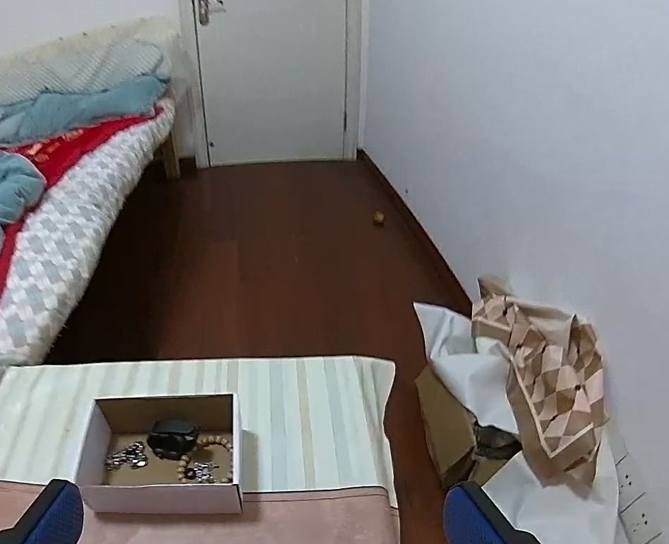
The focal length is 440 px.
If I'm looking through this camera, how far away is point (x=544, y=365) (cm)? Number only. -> 83.0
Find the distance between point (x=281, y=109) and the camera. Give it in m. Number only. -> 2.392
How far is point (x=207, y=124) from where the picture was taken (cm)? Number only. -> 234.9
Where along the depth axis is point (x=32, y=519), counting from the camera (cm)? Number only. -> 6.9
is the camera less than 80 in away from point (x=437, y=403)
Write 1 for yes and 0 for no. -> 1
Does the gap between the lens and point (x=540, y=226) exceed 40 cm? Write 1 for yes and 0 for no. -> 1
